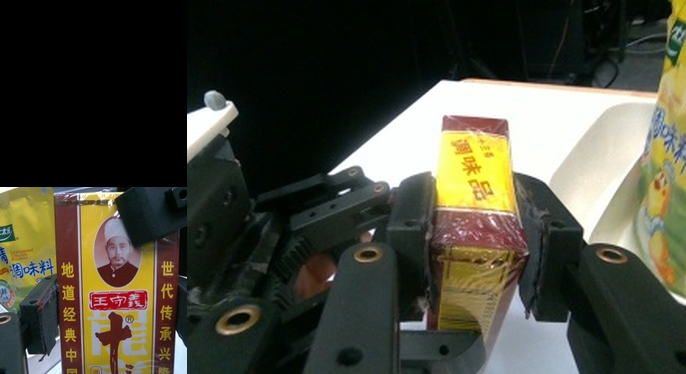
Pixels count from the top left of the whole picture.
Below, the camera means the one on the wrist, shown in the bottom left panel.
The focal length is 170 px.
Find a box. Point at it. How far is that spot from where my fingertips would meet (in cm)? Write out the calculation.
Where the fingertips would meet: at (113, 291), depth ≈ 11.4 cm
Box: at (117, 304), depth ≈ 7.6 cm
Forward = object depth − fingertip depth = 7.6 − 11.4 = -3.8 cm
Right of the fingertips ≈ -0.1 cm
Down from the fingertips ≈ 0.3 cm
Distance = √(forward² + right² + down²) = √((-3.8)² + (-0.1)² + 0.3²) = 3.8 cm
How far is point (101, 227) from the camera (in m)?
0.073
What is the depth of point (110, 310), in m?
0.076
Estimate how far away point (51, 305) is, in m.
0.071
